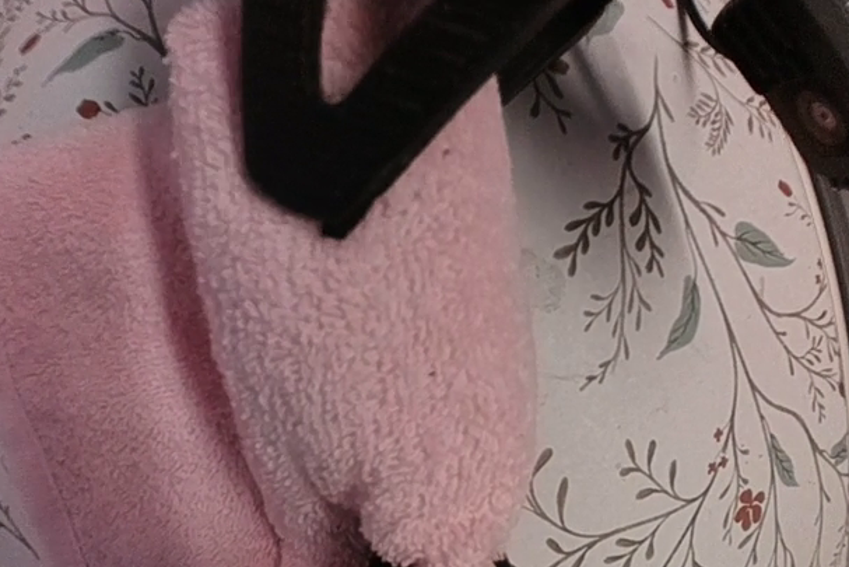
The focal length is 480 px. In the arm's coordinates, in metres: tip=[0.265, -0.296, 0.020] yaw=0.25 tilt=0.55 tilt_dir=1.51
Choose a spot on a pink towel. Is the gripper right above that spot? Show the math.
Pink towel: pixel (244, 401)
Spot straight below the gripper: (439, 536)
Error right in the picture ≈ -0.037 m
Error up in the picture ≈ 0.031 m
Picture right, in the arm's axes = (cos(yaw), sin(yaw)) = (cos(0.25), sin(0.25)) = (0.969, 0.247)
Picture up, in the arm's axes = (-sin(yaw), cos(yaw)) = (-0.247, 0.969)
Move = error right × picture right + error up × picture up = -0.037 × (0.969, 0.247) + 0.031 × (-0.247, 0.969) = (-0.044, 0.021) m
Target = tip + move = (0.265, -0.296) + (-0.044, 0.021) = (0.221, -0.275) m
Distance to move = √((-0.044)² + 0.021²) = 0.049 m
Lined up (within 0.02 m)? 0.049 ≥ 0.02, so no
